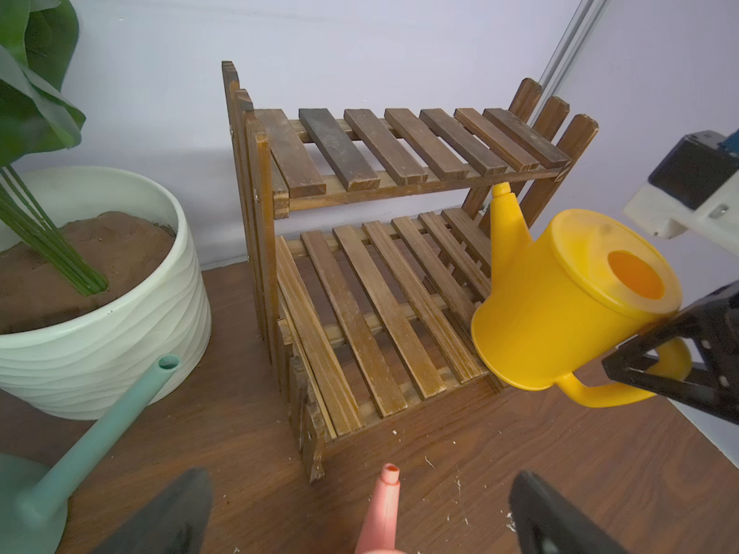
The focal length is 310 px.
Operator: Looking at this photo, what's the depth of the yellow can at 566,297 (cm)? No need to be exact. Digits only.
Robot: 22
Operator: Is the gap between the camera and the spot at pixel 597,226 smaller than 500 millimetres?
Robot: Yes
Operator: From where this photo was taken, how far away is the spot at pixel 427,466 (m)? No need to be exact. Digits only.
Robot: 0.38
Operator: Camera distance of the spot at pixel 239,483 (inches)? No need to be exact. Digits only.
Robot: 13
